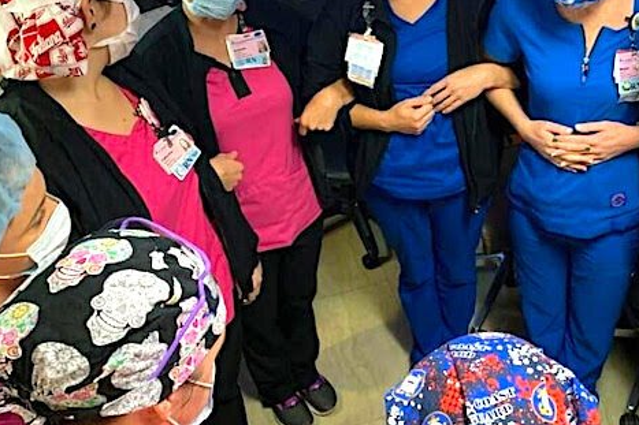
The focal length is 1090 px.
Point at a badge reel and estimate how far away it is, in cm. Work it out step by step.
Pixel: (634, 67)
Edges: (632, 101), (636, 12)
Span in the image = sqrt((636 - 632)^2 + (101 - 12)^2) = 89 px
True span: about 14.6 cm
Distance from the camera = focal length * true span / span in the image = 1090 * 14.6 / 89 = 178.8 cm
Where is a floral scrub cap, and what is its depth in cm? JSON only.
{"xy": [101, 334], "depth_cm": 116.6}
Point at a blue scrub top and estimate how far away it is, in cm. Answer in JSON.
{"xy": [572, 105], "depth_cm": 182.4}
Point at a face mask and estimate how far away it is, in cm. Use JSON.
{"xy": [40, 245], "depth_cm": 144.3}
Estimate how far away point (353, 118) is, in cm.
196.4
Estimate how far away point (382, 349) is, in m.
2.467
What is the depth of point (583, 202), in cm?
190.3
